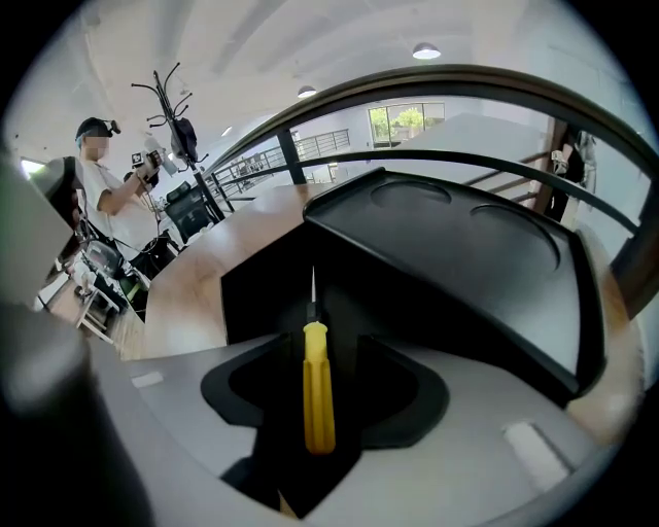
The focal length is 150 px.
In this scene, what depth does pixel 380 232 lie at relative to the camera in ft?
0.42

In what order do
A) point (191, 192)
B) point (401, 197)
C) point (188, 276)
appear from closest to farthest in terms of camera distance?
1. point (401, 197)
2. point (188, 276)
3. point (191, 192)

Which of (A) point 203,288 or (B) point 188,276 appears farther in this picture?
(B) point 188,276

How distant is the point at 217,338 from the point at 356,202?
24.4cm

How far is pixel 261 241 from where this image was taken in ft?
1.02

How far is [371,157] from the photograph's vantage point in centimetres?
44.3

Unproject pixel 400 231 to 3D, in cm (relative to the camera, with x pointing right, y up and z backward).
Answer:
(6.1, 2.5, -12.6)

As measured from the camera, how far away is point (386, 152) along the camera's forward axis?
0.41 m

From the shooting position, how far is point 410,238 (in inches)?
4.62

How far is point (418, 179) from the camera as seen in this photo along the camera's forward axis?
186 millimetres

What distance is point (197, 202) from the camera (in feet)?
4.99

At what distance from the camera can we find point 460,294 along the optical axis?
0.08 metres

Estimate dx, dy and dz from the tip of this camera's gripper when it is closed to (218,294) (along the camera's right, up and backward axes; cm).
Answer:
(-17.5, -0.5, -11.8)

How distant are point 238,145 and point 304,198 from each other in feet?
2.44

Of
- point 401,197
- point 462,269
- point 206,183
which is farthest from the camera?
point 206,183

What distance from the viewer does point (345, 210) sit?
0.537ft

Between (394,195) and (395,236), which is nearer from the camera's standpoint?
(395,236)

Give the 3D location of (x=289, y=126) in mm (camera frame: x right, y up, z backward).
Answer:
(-152, 530, -494)

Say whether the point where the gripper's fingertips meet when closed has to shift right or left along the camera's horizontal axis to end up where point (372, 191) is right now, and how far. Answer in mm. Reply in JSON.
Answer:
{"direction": "right", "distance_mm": 62}

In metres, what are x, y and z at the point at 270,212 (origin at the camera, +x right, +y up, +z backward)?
(-0.167, 0.137, -0.424)

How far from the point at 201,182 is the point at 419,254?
1.20 metres

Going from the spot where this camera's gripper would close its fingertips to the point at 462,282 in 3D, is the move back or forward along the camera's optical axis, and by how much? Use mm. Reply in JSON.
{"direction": "back", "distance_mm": 26}

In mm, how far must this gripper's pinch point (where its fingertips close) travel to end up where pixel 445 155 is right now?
501

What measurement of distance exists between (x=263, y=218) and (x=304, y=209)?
11.24 inches

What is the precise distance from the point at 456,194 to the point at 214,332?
35.4 centimetres

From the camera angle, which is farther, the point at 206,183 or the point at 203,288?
the point at 206,183

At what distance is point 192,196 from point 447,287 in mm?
2400
